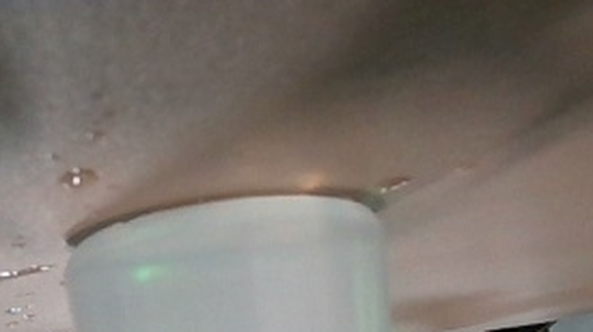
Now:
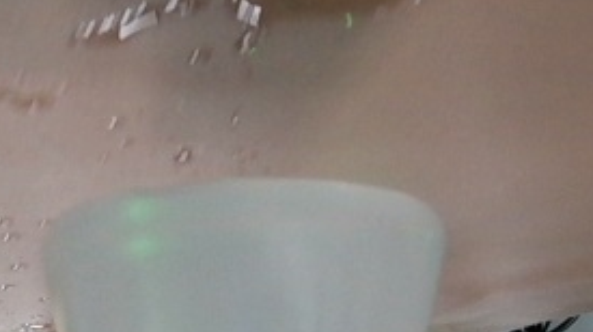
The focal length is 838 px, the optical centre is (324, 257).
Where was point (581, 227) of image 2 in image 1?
[531, 288]
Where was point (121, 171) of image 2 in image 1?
[40, 323]
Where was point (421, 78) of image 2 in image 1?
hidden
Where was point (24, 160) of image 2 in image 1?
out of view
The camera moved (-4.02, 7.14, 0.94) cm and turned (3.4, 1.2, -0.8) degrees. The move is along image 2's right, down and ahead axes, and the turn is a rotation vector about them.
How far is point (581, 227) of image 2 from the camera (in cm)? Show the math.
In image 1: (531, 288)
Lens distortion: small
With the camera's turn undone = (531, 288) rotated by (-3.4, -1.2, 0.8) degrees = (512, 340)
Parallax in y = 340 − 227 = 113 px
Pixels from centre = 340 − 257 = 83 px
Depth = (focal length × move down − pixels from centre × move ahead) ÷ parallax = (838 × 7.14 − 83 × 0.94) ÷ 113 = (5983.32 − 78.02) ÷ 113 = 5905.3 ÷ 113 = 52.3 cm
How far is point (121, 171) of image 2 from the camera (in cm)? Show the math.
In image 1: (40, 323)
Lens distortion: small
With the camera's turn undone = (40, 323) rotated by (-3.4, -1.2, 0.8) degrees = (17, 370)
Parallax in y = 370 − 171 = 199 px
Pixels from centre = 370 − 257 = 113 px
Depth = (focal length × move down − pixels from centre × move ahead) ÷ parallax = (838 × 7.14 − 113 × 0.94) ÷ 199 = (5983.32 − 106.22) ÷ 199 = 5877.1 ÷ 199 = 29.5 cm
